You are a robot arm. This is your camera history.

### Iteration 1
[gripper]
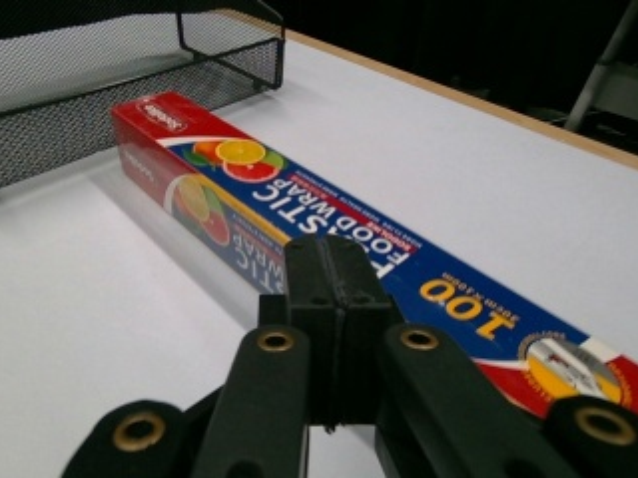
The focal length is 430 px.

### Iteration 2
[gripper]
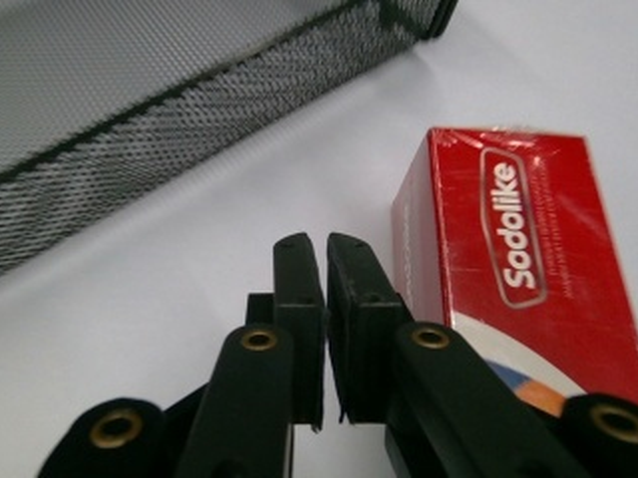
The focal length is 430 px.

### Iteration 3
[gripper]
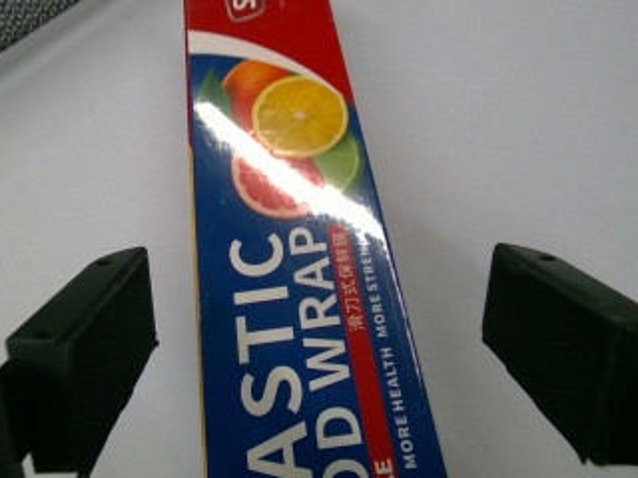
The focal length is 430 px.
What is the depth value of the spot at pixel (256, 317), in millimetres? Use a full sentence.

The spot at pixel (256, 317) is at a depth of 106 mm.

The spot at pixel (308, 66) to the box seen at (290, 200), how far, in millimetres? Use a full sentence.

Taking depth into account, the spot at pixel (308, 66) and the box seen at (290, 200) are 49 mm apart.

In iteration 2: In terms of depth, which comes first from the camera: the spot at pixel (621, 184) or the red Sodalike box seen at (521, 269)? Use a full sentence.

Of the red Sodalike box seen at (521, 269) and the spot at pixel (621, 184), the one nearer the lens is the red Sodalike box seen at (521, 269).

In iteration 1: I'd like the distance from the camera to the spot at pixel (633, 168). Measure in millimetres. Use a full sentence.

The spot at pixel (633, 168) appears at a camera distance of 425 mm.

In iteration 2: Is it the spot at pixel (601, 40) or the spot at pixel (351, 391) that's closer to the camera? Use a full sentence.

Of the spot at pixel (601, 40) and the spot at pixel (351, 391), the shallower in depth is the spot at pixel (351, 391).

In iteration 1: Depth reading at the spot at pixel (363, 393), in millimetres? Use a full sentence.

The photo places the spot at pixel (363, 393) at a depth of 81 mm.

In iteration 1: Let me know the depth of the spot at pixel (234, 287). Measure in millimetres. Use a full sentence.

The spot at pixel (234, 287) lies at roughly 250 mm from the camera.

